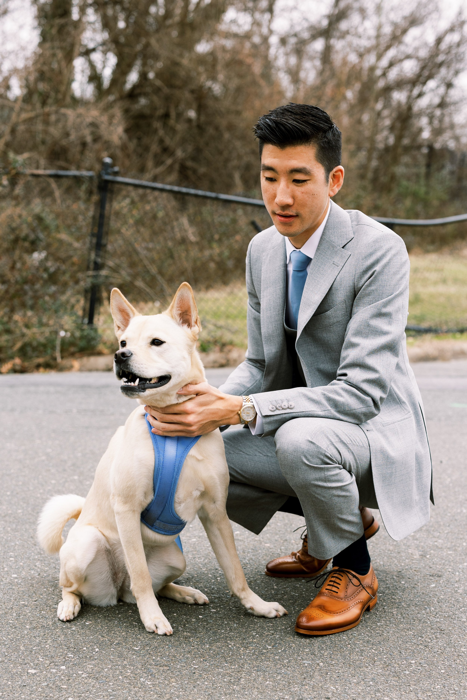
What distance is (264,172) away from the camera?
7.89ft

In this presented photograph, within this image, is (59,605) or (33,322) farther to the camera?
(33,322)

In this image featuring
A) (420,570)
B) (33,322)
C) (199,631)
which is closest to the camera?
(199,631)

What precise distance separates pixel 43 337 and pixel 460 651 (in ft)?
18.0

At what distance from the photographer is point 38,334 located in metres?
6.71

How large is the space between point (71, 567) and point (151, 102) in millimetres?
10645

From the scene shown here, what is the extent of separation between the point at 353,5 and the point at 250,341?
15024 millimetres

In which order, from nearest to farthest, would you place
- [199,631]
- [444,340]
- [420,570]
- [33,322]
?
[199,631] < [420,570] < [33,322] < [444,340]

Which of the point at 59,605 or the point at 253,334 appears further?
the point at 253,334

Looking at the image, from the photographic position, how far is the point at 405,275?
2.44 metres

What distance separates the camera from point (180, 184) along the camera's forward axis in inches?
460

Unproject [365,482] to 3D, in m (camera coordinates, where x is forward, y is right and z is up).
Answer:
(2.37, 0.49, -0.49)

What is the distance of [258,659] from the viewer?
81.4 inches

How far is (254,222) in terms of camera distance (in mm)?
7816

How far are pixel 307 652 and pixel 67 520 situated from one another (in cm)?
106

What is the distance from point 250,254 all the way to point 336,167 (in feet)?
1.95

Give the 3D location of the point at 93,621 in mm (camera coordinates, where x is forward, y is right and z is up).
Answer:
(2303, -502, -978)

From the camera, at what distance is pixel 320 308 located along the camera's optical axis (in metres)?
2.49

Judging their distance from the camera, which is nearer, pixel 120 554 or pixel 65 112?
pixel 120 554

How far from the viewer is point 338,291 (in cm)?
246

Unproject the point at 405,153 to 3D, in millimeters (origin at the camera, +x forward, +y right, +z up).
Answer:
(18500, 4966, 5673)

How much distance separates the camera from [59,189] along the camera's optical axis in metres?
7.23

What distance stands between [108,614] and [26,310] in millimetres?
4923
